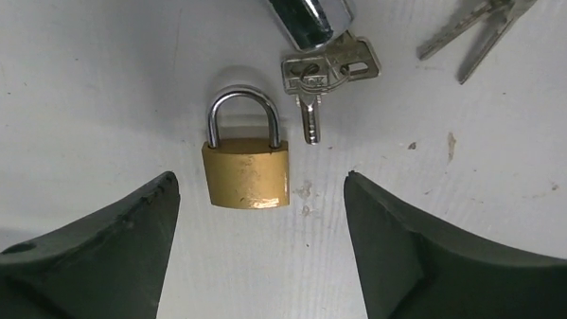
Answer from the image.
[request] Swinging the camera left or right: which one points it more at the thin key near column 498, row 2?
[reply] Right
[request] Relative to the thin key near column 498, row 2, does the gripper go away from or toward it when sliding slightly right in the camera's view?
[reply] Toward
